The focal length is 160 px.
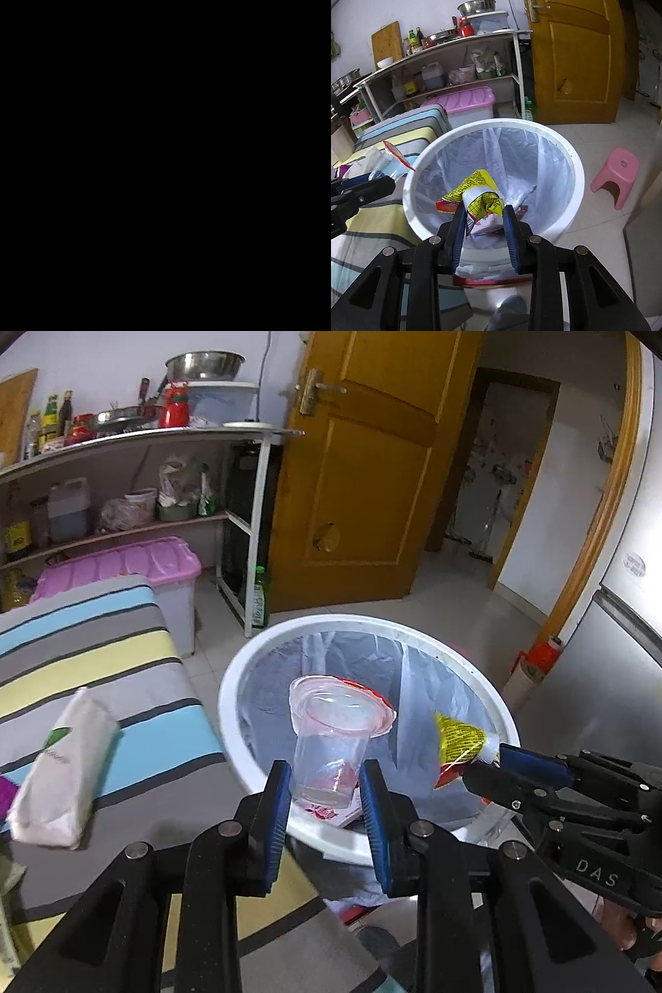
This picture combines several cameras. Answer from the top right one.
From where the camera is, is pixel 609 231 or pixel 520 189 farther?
pixel 609 231

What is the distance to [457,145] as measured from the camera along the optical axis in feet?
0.943

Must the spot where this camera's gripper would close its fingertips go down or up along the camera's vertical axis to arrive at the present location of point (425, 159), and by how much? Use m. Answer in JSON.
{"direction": "up", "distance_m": 0.051}

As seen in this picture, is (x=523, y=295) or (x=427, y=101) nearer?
(x=523, y=295)

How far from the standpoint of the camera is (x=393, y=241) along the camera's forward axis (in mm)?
141

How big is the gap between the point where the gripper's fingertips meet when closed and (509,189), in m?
0.237

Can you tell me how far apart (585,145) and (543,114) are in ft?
1.291

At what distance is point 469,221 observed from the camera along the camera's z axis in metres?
0.110

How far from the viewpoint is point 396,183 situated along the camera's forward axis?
8.13 inches

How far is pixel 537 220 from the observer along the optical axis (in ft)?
0.812

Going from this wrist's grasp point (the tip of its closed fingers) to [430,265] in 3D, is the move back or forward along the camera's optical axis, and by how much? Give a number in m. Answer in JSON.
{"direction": "back", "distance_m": 0.073}

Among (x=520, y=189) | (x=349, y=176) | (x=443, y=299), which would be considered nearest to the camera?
(x=349, y=176)

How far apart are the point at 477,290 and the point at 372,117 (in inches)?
48.96

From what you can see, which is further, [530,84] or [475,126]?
[530,84]

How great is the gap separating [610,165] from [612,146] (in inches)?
21.44

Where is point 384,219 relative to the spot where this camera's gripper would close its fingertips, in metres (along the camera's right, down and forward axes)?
(-0.138, 0.030, 0.034)

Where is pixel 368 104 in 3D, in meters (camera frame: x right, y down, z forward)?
(-0.889, -0.451, 0.768)

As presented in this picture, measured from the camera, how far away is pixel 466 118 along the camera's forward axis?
35.49 inches

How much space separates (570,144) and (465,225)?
18.1 centimetres

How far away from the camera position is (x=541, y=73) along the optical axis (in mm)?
914

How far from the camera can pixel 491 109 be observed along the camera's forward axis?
0.900m

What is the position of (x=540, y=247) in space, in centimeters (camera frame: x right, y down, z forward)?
(2.4, 4.2, 7.2)

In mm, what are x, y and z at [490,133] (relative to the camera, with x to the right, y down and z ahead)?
(-11, -62, 298)

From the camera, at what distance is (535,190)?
31.4cm

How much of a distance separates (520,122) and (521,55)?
99.3cm

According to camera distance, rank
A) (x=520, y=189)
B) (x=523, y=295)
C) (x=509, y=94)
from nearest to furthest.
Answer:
(x=520, y=189)
(x=523, y=295)
(x=509, y=94)

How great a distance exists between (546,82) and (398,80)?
45.19 inches
